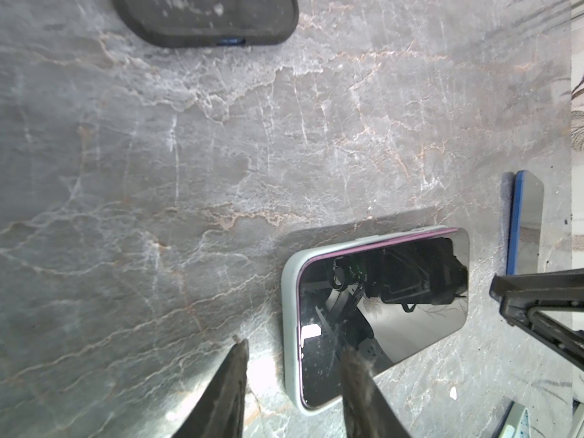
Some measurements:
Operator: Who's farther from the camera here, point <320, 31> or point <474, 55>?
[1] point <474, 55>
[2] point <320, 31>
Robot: [1]
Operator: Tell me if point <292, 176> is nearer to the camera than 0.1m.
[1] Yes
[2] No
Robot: [2]
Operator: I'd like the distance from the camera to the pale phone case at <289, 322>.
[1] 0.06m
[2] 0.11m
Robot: [2]
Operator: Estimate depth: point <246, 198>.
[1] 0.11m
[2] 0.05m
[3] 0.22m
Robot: [1]
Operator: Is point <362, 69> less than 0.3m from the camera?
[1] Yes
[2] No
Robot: [1]
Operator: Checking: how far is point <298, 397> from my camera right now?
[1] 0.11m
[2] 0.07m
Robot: [1]
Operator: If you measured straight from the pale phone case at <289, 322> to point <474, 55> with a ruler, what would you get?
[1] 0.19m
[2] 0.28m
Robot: [2]
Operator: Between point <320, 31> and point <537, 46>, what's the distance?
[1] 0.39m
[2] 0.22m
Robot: [1]
